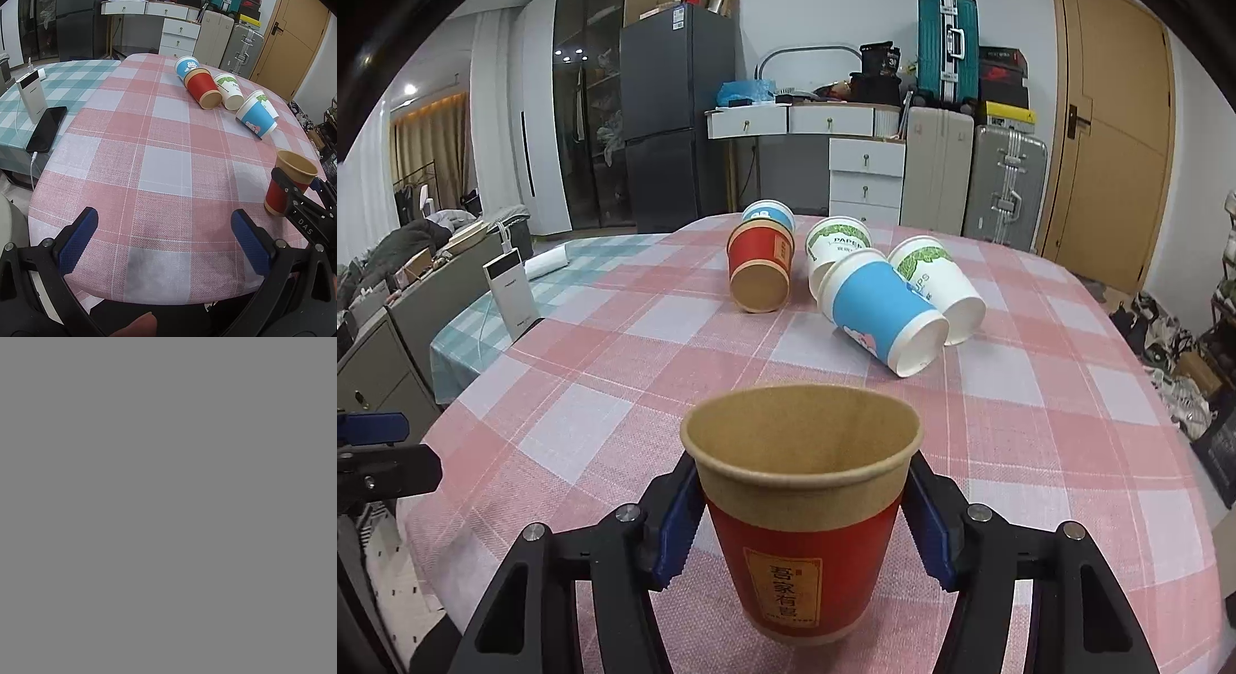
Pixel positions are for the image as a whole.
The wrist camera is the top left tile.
Input: I'm checking: the point at column 226, row 250 further than 0.1 m from the camera?
Output: yes
Input: I'm checking: the black phone at column 48, row 129 further than 0.2 m from the camera?
Output: yes
Input: I'm checking: the pink checked cloth at column 163, row 145 further than 0.3 m from the camera?
Output: no
Input: I'm checking: the point at column 88, row 105 further than 0.15 m from the camera?
Output: yes
Input: I'm checking: the point at column 215, row 60 further than 0.5 m from the camera?
Output: yes
Input: I'm checking: the point at column 182, row 37 further than 2 m from the camera?
Output: no
Input: Compute the depth of the point at column 150, row 38 in camera coordinates. Round it.
Output: 1.52 m
